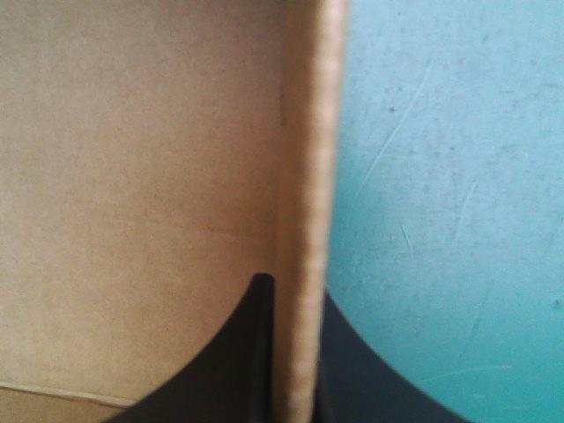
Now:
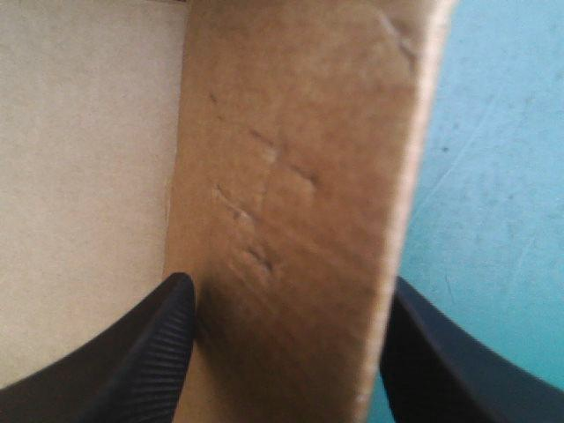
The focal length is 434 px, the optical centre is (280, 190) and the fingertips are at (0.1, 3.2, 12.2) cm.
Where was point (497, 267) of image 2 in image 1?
[445, 212]
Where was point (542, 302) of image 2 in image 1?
[487, 241]
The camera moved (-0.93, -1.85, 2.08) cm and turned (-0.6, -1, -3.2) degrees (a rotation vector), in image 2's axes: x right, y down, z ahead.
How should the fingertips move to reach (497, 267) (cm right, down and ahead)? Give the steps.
In image 1: (445, 212)
Lens distortion: small
Corrected for the turn = (445, 212) rotated by (0.6, 1, 3.2) degrees = (452, 217)
Parallax in y = 217 − 267 = -50 px
Pixels from centre = 217 − 190 = 27 px
Depth = (focal length × move down − pixels from centre × move ahead) / parallax = (434 × (-1.85) − 27 × 2.08) / (-50) = (-802.9 − 56.16) / (-50) = -859.06 / (-50) = 17.2 cm
Right of the camera = (x − centre x) × depth / focal length = (497 − 280) × 17.2 / 434 = 8.6 cm
Down from the camera = (y − centre y) × depth / focal length = (267 − 190) × 17.2 / 434 = 3.1 cm
From the fingertips = (right, down, depth) − fingertips = (8.6, 3.1, 17.2) − (0.1, 3.2, 12.2) = (8.5, -0.1, 5.0) cm
Between the fingers? no
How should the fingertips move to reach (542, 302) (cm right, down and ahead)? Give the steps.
In image 1: (487, 241)
Lens distortion: small
Corrected for the turn = (487, 241) rotated by (0.6, 1, 3.2) degrees = (493, 249)
Parallax in y = 249 − 302 = -53 px
Pixels from centre = 249 − 190 = 59 px
Depth = (focal length × move down − pixels from centre × move ahead) / parallax = (434 × (-1.85) − 59 × 2.08) / (-53) = (-802.9 − 122.72) / (-53) = -925.62 / (-53) = 17.5 cm
Right of the camera ≈ 10.4 cm
Down from the camera ≈ 4.5 cm
From the fingertips = (right, down, depth) − fingertips = (10.4, 4.5, 17.5) − (0.1, 3.2, 12.2) = (10.3, 1.3, 5.3) cm
Between the fingers? no
